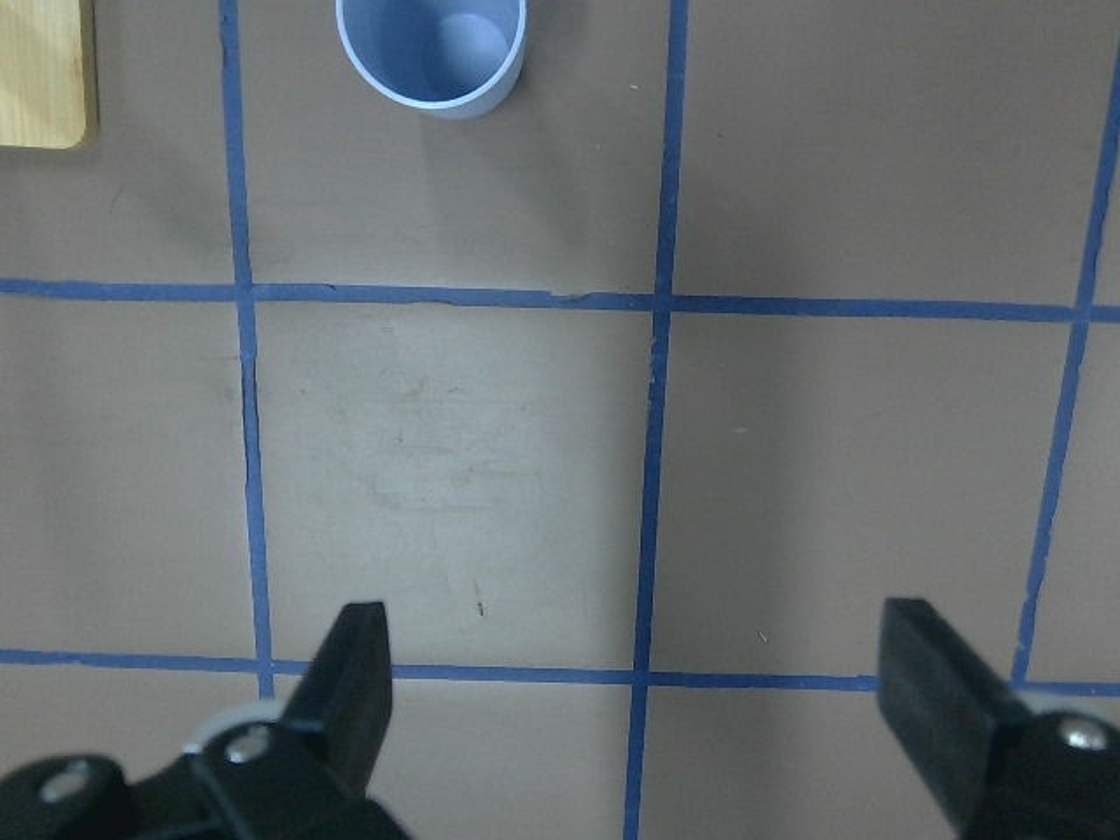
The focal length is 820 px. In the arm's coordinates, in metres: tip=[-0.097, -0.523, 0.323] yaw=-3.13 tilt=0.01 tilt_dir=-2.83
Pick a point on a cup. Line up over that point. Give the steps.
Cup: at (445, 60)
Where the gripper would land: (601, 371)
Offset right in the image ≈ -0.082 m
Offset up in the image ≈ 0.171 m
Image right, in the arm's axes = (cos(yaw), sin(yaw)) = (cos(-3.13), sin(-3.13)) = (-1.000, -0.012)
Image up, in the arm's axes = (-sin(yaw), cos(yaw)) = (0.012, -1.000)
Move = offset right * image right + offset up * image up = -0.082 * (-1.000, -0.012) + 0.171 * (0.012, -1.000) = (0.084, -0.170) m
Target = tip + move = (-0.097, -0.523) + (0.084, -0.170) = (-0.013, -0.693) m
Length of the move = sqrt(0.084^2 + (-0.170)^2) = 0.190 m
Already lined up (within 0.02 m)? 0.190 >= 0.02, so no
